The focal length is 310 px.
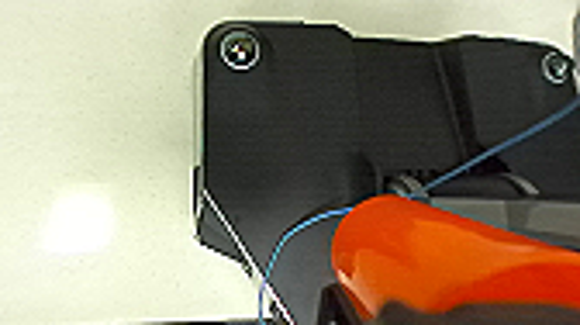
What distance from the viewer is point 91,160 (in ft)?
2.18

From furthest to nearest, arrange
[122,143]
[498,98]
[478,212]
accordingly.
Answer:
1. [122,143]
2. [498,98]
3. [478,212]

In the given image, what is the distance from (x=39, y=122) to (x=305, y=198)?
61.0 cm

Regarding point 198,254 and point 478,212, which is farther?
point 198,254

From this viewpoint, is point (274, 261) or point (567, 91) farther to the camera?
point (567, 91)

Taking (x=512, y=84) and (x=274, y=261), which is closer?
(x=274, y=261)

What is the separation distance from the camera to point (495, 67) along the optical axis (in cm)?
52.3

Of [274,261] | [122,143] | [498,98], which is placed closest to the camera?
[274,261]

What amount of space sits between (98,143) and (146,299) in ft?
1.13

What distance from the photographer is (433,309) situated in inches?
4.39

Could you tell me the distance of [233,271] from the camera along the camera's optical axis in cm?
68.8

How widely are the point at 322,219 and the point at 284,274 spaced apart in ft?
0.27

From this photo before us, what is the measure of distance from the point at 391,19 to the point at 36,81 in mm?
835

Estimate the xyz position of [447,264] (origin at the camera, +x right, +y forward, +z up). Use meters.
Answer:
(0.060, 0.120, -0.039)

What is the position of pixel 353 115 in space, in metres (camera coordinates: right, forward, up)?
(0.092, 0.453, 0.068)

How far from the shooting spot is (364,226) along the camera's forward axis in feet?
0.58

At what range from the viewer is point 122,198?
2.192 feet

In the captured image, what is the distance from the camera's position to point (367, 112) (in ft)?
1.65

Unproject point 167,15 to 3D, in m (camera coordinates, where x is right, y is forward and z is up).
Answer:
(-0.279, 0.714, 0.335)

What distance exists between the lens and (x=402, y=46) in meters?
0.55

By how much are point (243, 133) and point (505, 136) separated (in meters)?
0.41

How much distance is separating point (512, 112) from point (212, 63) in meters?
0.48

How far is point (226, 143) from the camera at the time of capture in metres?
0.41
